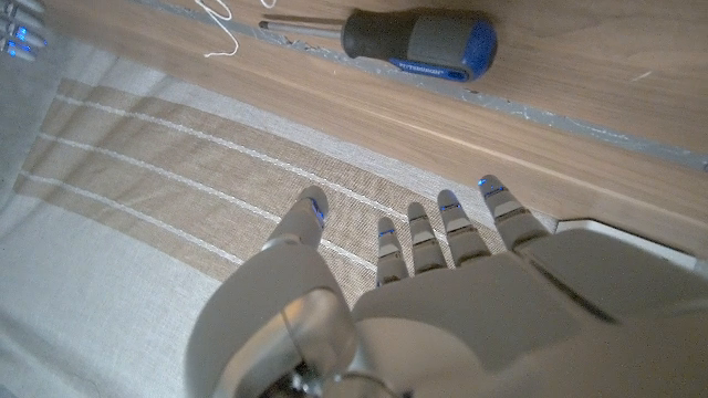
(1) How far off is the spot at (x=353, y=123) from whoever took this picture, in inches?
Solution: Approx. 16.3 in.
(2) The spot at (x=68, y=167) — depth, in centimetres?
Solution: Approx. 61.7 cm.
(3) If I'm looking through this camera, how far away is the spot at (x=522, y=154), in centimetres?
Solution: Approx. 29.2 cm.
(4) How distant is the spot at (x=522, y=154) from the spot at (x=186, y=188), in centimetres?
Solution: Approx. 64.2 cm.
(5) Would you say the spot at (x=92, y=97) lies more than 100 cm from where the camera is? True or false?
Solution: False.
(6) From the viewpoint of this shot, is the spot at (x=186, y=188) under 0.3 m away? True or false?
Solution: False.
